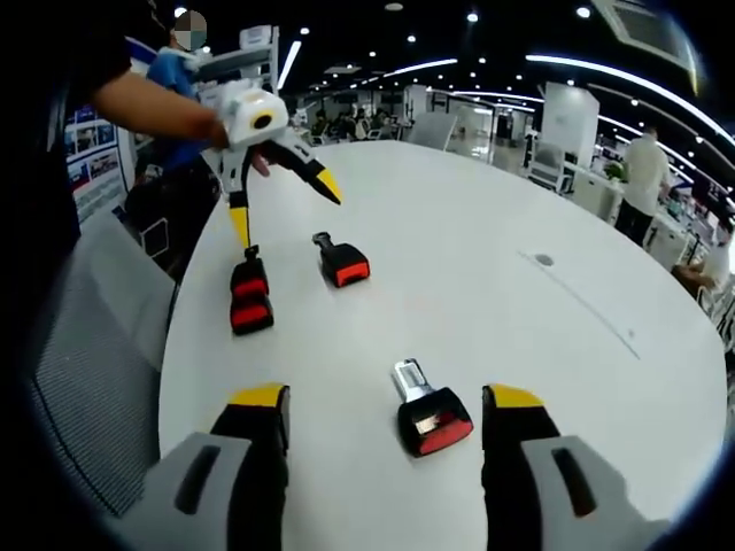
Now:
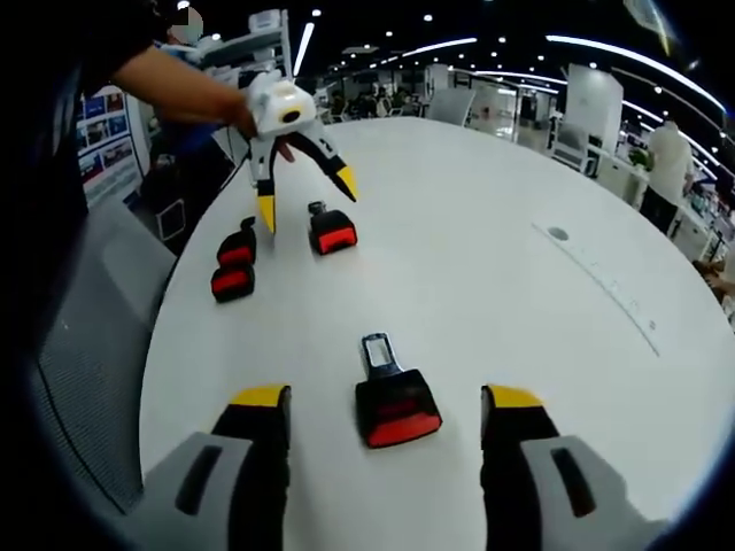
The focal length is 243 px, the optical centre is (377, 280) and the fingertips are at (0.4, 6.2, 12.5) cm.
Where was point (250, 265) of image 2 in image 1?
[266, 297]
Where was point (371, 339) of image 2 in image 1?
[401, 364]
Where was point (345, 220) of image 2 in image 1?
[357, 255]
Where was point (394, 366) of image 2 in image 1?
[427, 386]
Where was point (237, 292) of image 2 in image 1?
[257, 325]
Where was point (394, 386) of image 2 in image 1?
[431, 402]
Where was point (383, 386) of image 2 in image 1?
[421, 403]
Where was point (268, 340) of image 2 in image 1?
[298, 371]
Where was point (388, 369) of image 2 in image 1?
[422, 389]
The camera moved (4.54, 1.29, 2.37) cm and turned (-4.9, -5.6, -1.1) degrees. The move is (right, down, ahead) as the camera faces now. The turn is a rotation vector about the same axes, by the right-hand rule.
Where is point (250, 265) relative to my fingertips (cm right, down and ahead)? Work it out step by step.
Same point in image 1: (266, 297)
Lens distortion: too large to triangulate
Depth ≈ 26.3 cm
Right of the camera ≈ -15.2 cm
Down from the camera ≈ -1.7 cm
Offset = (right, down, depth) - fingertips = (-15.2, -1.7, 26.3) - (0.4, 6.2, 12.5) = (-15.6, -7.9, 13.8) cm
Between the fingers? no
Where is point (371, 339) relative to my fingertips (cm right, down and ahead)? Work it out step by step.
Same point in image 1: (401, 364)
Lens distortion: small
With the camera's turn undone = (401, 364) rotated by (4.9, 5.6, 1.1) degrees = (423, 343)
Disparity in x = 423 - 371 = 52 px
Pixels from centre = 423 - 377 = 46 px
Depth = (focal length × move right - pixels from centre × move ahead) / disparity = (243 × 4.54 - 46 × 2.37) / 52 = (1103.22 - 109.02) / 52 = 994.2 / 52 = 19.1 cm
Right of the camera ≈ -0.5 cm
Down from the camera ≈ 4.8 cm
Offset = (right, down, depth) - fingertips = (-0.5, 4.8, 19.1) - (0.4, 6.2, 12.5) = (-0.9, -1.4, 6.6) cm
Between the fingers? no
